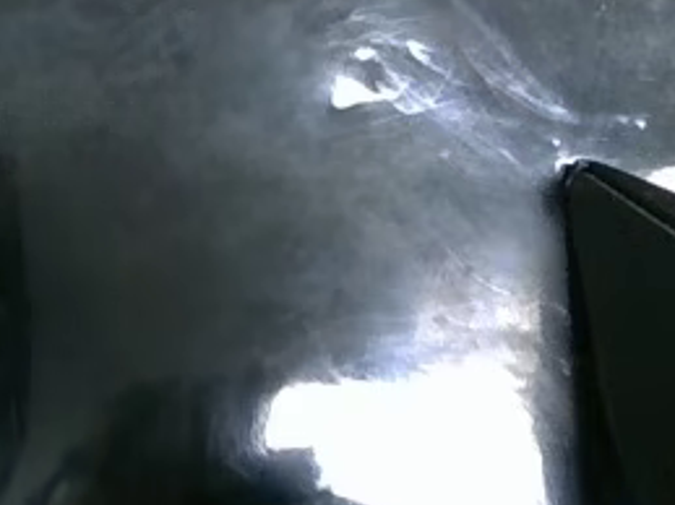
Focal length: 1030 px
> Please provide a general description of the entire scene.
The view shows a dark grey, shiny surface with smudges and streaks. A bright white glare dominates the lower part of the image, and smaller highlights appear near the top. A dark, angular shape extends in from the right edge, and no distinct loose objects are discernible.
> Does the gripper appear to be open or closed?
It appears to be open.
> Less than 0.3m between the lens and the spot at (225,19)? Reply YES or NO.
YES
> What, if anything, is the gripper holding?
No object can be seen in the gripper's grasp.
